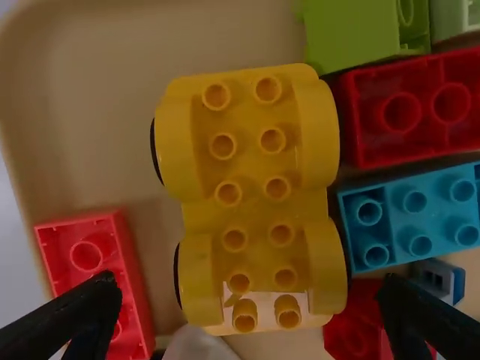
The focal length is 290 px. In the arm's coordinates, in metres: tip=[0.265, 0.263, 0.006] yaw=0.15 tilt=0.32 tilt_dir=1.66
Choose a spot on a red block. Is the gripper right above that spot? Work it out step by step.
Red block: pixel (407, 110)
Going straight down, the gripper lands at: (247, 278)
Offset right in the image: about 0.054 m
Offset up in the image: about 0.058 m
Image right, in the arm's axes = (cos(yaw), sin(yaw)) = (cos(0.15), sin(0.15)) = (0.989, 0.149)
Image up, in the arm's axes = (-sin(yaw), cos(yaw)) = (-0.149, 0.989)
Move = offset right * image right + offset up * image up = 0.054 * (0.989, 0.149) + 0.058 * (-0.149, 0.989) = (0.045, 0.065) m
New position = tip + move = (0.265, 0.263) + (0.045, 0.065) = (0.310, 0.328) m
Length of the move = sqrt(0.045^2 + 0.065^2) = 0.079 m
Lined up (within 0.02 m)? 0.079 >= 0.02, so no
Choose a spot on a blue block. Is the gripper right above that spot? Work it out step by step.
Blue block: pixel (415, 217)
Going straight down, the gripper lands at: (247, 278)
Offset right in the image: about 0.061 m
Offset up in the image: about 0.020 m
Image right, in the arm's axes = (cos(yaw), sin(yaw)) = (cos(0.15), sin(0.15)) = (0.989, 0.149)
Image up, in the arm's axes = (-sin(yaw), cos(yaw)) = (-0.149, 0.989)
Move = offset right * image right + offset up * image up = 0.061 * (0.989, 0.149) + 0.020 * (-0.149, 0.989) = (0.057, 0.029) m
New position = tip + move = (0.265, 0.263) + (0.057, 0.029) = (0.322, 0.292) m
Length of the move = sqrt(0.057^2 + 0.029^2) = 0.064 m
Lined up (within 0.02 m)? 0.064 >= 0.02, so no
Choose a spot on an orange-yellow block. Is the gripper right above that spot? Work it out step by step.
Orange-yellow block: pixel (247, 140)
Going straight down, the gripper lands at: (247, 278)
Offset right in the image: about 0.000 m
Offset up in the image: about 0.048 m
Image right, in the arm's axes = (cos(yaw), sin(yaw)) = (cos(0.15), sin(0.15)) = (0.989, 0.149)
Image up, in the arm's axes = (-sin(yaw), cos(yaw)) = (-0.149, 0.989)
Move = offset right * image right + offset up * image up = 0.000 * (0.989, 0.149) + 0.048 * (-0.149, 0.989) = (-0.007, 0.047) m
New position = tip + move = (0.265, 0.263) + (-0.007, 0.047) = (0.258, 0.310) m
Length of the move = sqrt((-0.007)^2 + 0.047^2) = 0.048 m
Lined up (within 0.02 m)? 0.048 >= 0.02, so no
